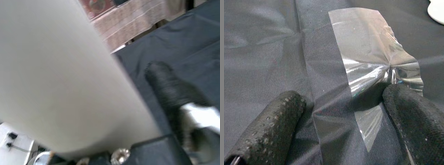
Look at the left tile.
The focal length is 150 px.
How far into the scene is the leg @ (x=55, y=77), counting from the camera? ~5.6 centimeters.
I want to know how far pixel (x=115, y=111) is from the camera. ~6.9 centimeters.
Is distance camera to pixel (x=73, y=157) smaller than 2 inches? Nope.
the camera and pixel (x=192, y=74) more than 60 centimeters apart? Nope.
